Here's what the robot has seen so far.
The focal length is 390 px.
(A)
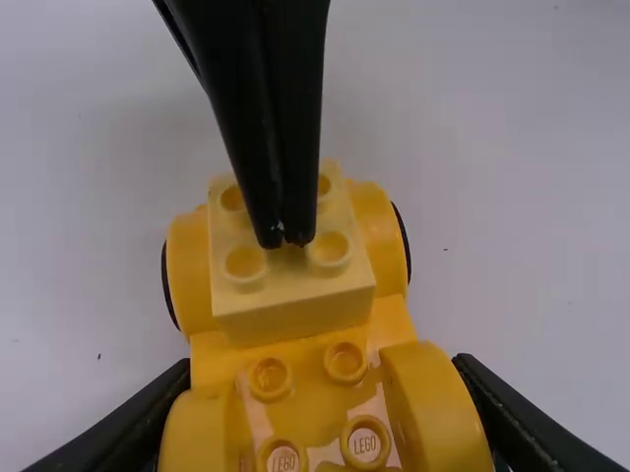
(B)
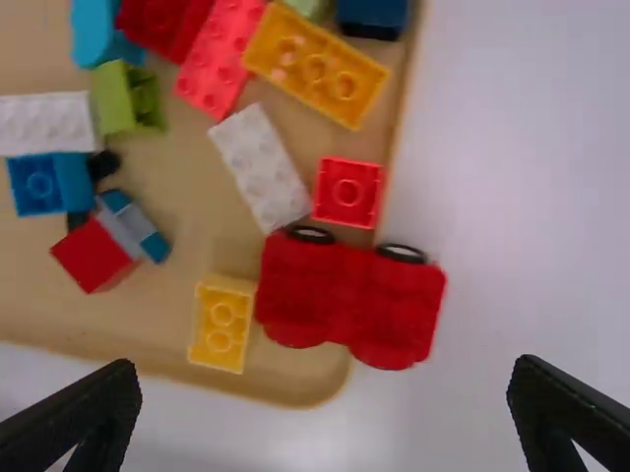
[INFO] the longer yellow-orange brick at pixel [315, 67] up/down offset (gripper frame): 7 centimeters up
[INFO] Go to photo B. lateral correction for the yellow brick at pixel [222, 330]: 6 centimeters to the left
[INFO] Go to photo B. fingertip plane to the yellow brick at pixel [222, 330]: 10 centimeters
